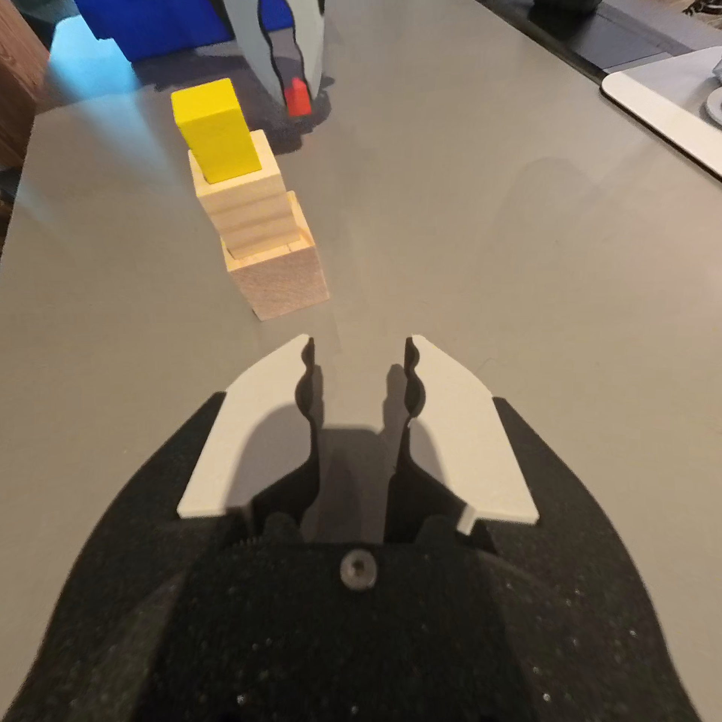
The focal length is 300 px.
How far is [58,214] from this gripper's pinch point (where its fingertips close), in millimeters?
331

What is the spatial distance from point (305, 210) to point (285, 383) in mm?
212

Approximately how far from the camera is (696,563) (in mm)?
137

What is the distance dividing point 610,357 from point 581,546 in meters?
0.170

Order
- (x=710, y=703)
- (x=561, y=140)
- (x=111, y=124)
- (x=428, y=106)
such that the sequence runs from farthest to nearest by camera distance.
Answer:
(x=111, y=124), (x=428, y=106), (x=561, y=140), (x=710, y=703)

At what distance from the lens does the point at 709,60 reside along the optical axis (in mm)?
304

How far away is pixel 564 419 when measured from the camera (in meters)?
0.168

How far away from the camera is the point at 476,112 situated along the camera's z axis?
0.985 ft

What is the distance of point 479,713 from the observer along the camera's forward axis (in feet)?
0.120

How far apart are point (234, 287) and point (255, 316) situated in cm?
3.4

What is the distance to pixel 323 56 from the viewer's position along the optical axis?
37.4cm

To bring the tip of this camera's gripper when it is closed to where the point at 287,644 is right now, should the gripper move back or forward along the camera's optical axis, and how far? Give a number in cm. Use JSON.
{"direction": "back", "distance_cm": 10.2}

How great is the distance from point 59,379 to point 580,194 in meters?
0.405

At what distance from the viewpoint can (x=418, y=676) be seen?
0.039 metres

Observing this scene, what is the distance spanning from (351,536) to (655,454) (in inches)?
6.40

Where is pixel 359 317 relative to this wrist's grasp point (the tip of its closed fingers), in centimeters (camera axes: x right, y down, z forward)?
(-0.1, -2.0, 6.3)

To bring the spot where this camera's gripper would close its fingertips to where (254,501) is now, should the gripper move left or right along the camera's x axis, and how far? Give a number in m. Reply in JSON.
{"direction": "left", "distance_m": 0.022}

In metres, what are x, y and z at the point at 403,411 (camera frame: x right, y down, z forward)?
(0.025, 0.029, 0.177)

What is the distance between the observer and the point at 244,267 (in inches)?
6.58

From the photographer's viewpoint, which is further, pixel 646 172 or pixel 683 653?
pixel 646 172

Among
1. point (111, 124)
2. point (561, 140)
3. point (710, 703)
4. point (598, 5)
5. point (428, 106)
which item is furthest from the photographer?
point (598, 5)

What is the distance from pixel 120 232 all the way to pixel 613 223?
1.304ft

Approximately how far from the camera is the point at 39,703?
39mm

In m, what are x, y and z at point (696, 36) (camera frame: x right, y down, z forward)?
(0.368, -0.356, 0.332)

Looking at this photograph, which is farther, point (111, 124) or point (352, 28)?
point (352, 28)

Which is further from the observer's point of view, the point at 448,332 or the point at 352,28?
the point at 352,28

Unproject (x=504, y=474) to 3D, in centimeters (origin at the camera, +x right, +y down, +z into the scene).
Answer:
(3.3, 2.6, 6.9)
